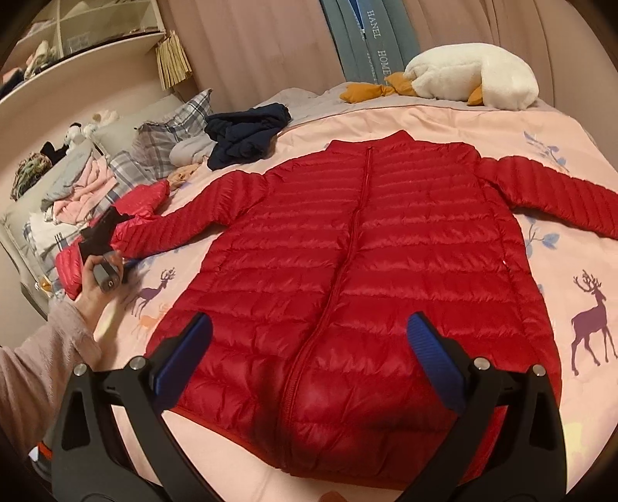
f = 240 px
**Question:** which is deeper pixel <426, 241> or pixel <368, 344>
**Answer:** Pixel <426, 241>.

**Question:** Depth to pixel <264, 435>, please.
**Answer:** 4.6 in.

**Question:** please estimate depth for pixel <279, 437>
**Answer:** 4.4 in.

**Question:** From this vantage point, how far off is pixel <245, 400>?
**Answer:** 5.5 in.

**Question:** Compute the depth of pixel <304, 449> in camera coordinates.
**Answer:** 4.0 in.

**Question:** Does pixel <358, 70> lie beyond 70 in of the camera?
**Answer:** No.

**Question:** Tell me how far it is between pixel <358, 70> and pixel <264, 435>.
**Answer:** 56.6 in.

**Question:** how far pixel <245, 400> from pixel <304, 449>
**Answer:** 2.3 in.

